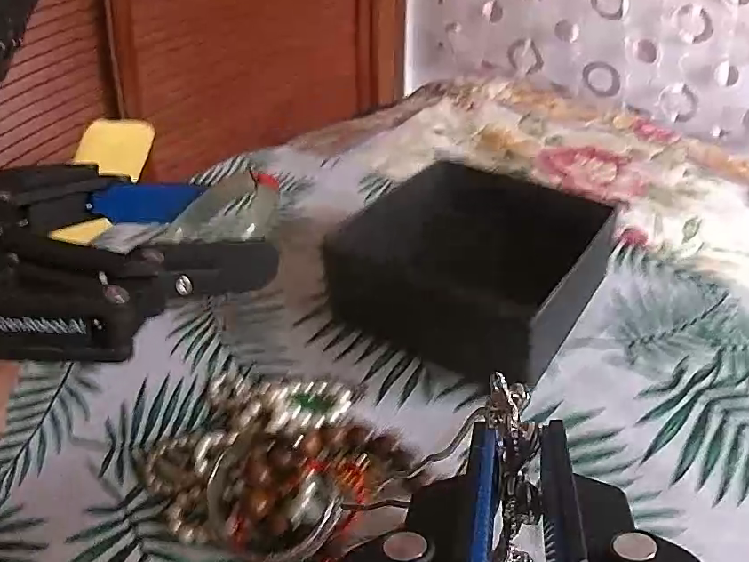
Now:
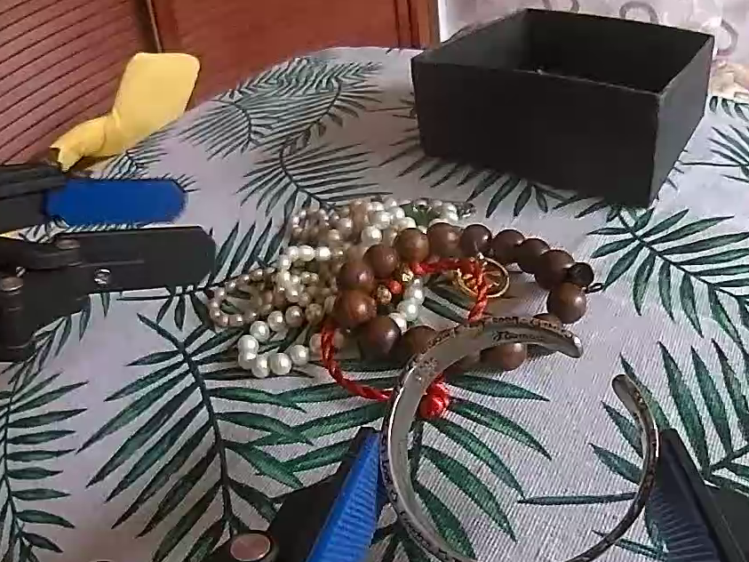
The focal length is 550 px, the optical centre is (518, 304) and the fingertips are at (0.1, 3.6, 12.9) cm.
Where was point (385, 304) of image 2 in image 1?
[282, 497]
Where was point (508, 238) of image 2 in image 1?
[385, 444]
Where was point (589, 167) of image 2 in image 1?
[471, 362]
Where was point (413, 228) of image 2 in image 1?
[307, 428]
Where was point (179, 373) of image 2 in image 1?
[122, 529]
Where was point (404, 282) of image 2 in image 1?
[297, 478]
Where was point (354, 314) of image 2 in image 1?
[255, 511]
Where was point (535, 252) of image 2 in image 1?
[405, 463]
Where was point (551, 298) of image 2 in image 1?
[412, 504]
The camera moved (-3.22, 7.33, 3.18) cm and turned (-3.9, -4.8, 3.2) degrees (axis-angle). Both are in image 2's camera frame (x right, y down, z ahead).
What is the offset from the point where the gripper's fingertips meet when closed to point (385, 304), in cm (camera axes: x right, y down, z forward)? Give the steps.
Same point in image 1: (282, 497)
Lens distortion: too large to triangulate
Depth by eye ≈ 19.0 cm
Right of the camera = (x - centre x) · depth / focal length = (385 - 518) · 19.0 / 550 = -4.6 cm
Down from the camera = (y - centre y) · depth / focal length = (304 - 304) · 19.0 / 550 = 0.0 cm
Offset = (right, down, depth) - fingertips = (-4.6, 0.0, 19.0) - (0.1, 3.6, 12.9) = (-4.7, -3.6, 6.1) cm
Between the fingers? no
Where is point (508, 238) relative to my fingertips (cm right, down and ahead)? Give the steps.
Same point in image 1: (385, 444)
Lens distortion: small
With the camera's turn undone = (385, 444) rotated by (3.9, 4.8, -3.2) degrees = (441, 409)
Disparity in y = 409 - 238 = 171 px
Pixels from centre = 409 - 304 = 105 px
Depth = (focal length · move down - pixels from centre · move ahead) / disparity = (550 · 7.33 - 105 · 3.18) / 171 = (4031.5 - 333.9) / 171 = 3697.6 / 171 = 21.6 cm
Right of the camera = (x - centre x) · depth / focal length = (508 - 518) · 21.6 / 550 = -0.4 cm
Down from the camera = (y - centre y) · depth / focal length = (238 - 304) · 21.6 / 550 = -2.6 cm
Offset = (right, down, depth) - fingertips = (-0.4, -2.6, 21.6) - (0.1, 3.6, 12.9) = (-0.5, -6.2, 8.7) cm
Between the fingers? no
